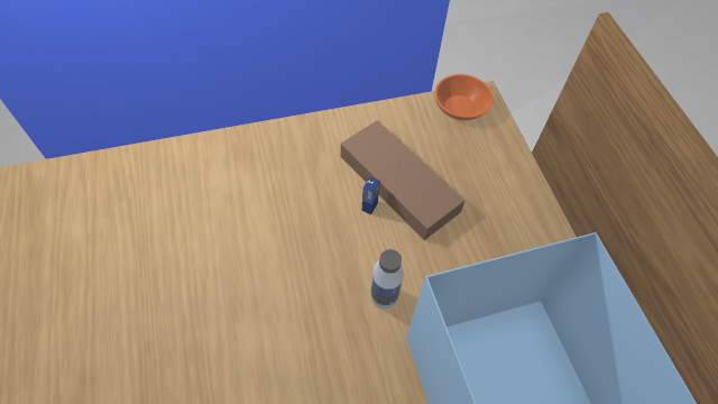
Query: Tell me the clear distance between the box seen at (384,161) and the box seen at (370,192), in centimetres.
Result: Roughly 1.3 centimeters
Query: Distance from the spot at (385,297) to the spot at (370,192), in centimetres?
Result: Roughly 17.1 centimeters
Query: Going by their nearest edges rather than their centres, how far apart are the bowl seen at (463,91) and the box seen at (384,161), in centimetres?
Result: Roughly 11.3 centimeters
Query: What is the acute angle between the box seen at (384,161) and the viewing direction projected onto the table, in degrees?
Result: Roughly 42 deg
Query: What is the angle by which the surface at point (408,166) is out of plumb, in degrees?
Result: Roughly 90 deg
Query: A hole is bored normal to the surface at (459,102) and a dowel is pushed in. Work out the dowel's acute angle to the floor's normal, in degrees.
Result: Roughly 0 deg
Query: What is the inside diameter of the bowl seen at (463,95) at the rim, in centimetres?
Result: Roughly 10.2 centimeters
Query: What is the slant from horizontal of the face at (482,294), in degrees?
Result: Roughly 90 deg
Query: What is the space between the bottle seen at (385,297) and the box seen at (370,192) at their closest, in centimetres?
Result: Roughly 12.4 centimeters
